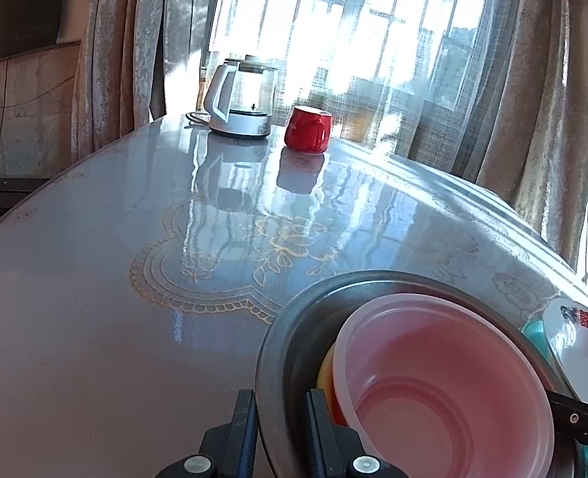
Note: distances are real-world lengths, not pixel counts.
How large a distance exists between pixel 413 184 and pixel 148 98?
32.44 inches

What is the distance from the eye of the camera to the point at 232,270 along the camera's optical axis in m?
0.280

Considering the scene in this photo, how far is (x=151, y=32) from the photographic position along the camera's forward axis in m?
0.855

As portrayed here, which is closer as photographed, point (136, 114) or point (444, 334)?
point (444, 334)

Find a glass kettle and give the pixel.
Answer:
[241,100]

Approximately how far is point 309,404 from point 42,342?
0.183 m

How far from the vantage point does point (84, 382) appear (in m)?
0.156

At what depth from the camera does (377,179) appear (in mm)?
635

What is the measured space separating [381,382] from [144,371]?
0.444 ft

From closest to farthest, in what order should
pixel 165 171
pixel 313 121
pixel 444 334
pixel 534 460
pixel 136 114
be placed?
pixel 534 460 → pixel 444 334 → pixel 165 171 → pixel 313 121 → pixel 136 114

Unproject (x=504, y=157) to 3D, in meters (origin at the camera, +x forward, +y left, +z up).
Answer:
(1.004, -0.728, 0.323)

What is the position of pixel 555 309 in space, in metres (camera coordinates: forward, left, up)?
(0.268, -0.270, -0.055)

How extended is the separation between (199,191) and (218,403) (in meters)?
0.294

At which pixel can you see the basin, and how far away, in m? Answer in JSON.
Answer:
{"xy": [282, 365], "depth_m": 0.124}

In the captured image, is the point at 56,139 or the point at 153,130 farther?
the point at 56,139

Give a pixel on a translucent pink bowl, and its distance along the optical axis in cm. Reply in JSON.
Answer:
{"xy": [443, 404], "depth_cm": 15.8}

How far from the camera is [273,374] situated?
0.119m

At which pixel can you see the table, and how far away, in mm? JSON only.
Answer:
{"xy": [62, 354], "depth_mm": 167}

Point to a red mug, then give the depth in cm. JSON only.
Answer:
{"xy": [307, 127], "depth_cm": 64.7}

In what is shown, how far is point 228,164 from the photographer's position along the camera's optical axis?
1.707 feet

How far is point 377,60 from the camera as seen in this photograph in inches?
41.46

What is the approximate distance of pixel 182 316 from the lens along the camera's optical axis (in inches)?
8.69
